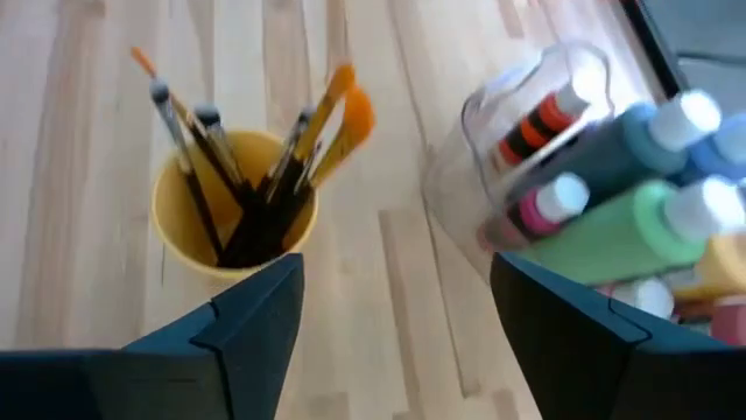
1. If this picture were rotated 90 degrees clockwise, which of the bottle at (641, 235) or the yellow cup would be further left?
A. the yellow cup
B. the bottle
B. the bottle
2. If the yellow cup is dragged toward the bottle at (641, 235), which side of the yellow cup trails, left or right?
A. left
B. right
A. left
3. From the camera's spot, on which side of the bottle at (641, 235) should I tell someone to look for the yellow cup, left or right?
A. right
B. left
B. left
